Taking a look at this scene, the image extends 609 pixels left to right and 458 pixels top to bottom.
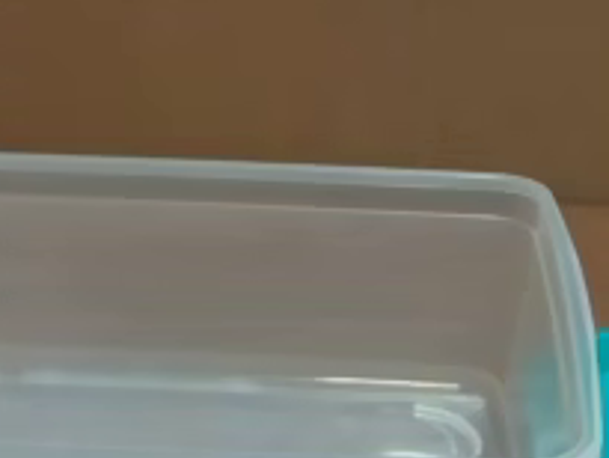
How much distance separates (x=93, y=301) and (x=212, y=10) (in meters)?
0.237

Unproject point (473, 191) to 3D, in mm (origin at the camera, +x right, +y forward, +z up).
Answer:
(64, 363, 14)

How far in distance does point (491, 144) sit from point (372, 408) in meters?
0.251

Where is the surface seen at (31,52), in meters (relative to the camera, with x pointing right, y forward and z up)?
(-0.165, 0.627, 0.106)

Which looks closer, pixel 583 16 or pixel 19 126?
pixel 583 16

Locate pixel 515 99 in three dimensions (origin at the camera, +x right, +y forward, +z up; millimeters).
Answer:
(129, 588, 78)

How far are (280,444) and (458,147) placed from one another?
0.281m

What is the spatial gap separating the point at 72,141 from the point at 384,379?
1.045 ft

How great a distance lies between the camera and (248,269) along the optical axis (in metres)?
0.403

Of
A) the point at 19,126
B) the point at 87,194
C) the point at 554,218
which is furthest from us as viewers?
the point at 19,126

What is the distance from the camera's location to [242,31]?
0.599 meters

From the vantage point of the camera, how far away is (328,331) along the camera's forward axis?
0.410 m

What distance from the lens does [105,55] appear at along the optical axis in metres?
0.620

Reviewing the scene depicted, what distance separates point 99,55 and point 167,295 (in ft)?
0.826

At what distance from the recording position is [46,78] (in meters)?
0.633

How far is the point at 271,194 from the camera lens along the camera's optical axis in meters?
0.386

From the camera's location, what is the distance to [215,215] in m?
0.395

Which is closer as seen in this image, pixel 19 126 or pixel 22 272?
pixel 22 272

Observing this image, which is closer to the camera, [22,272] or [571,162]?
[22,272]

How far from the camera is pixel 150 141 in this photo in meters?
0.639

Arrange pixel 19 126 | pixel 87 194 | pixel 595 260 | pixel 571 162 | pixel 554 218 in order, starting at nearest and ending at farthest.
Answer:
pixel 554 218
pixel 87 194
pixel 595 260
pixel 571 162
pixel 19 126

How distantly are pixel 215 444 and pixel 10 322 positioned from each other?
0.375 ft

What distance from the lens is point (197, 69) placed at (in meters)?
0.613
